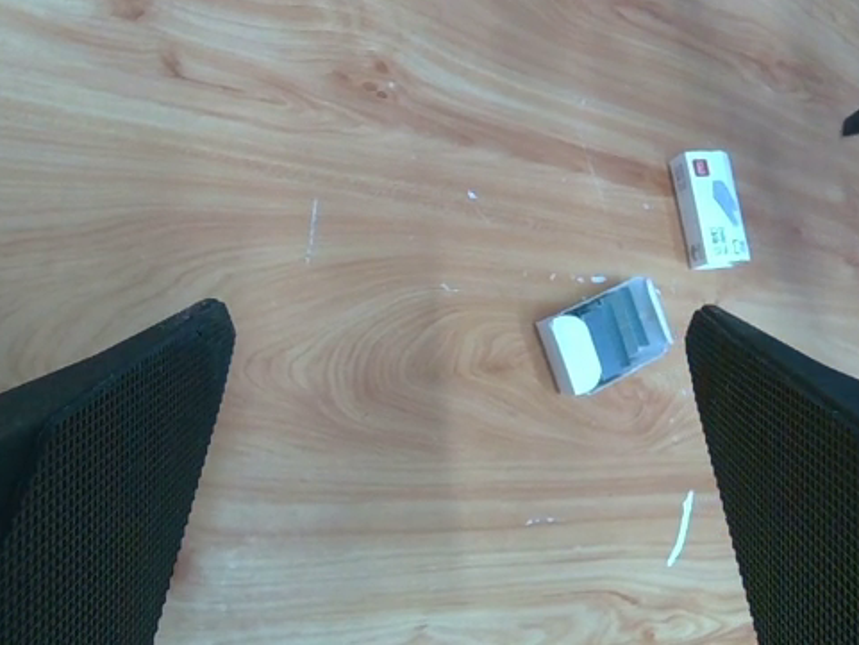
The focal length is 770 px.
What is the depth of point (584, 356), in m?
0.287
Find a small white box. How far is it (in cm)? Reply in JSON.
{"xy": [717, 243], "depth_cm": 35.5}
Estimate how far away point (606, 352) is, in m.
0.297
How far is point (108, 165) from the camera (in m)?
0.216
